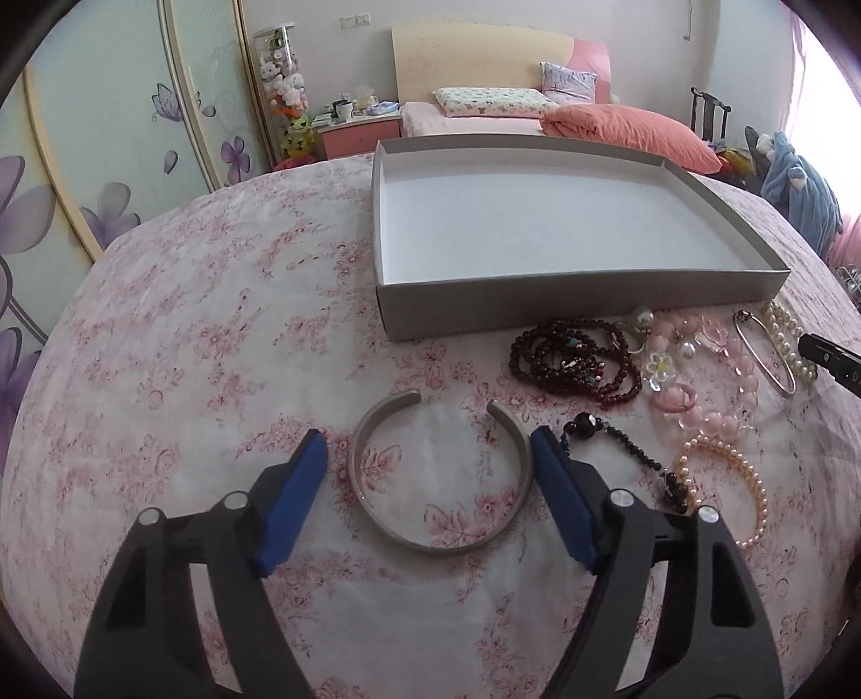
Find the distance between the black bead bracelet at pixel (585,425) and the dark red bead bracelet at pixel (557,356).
35 millimetres

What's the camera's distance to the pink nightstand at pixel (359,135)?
1507 millimetres

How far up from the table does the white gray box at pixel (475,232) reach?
35 millimetres

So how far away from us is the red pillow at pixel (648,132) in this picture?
821 millimetres

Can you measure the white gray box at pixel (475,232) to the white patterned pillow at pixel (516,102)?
1718 millimetres

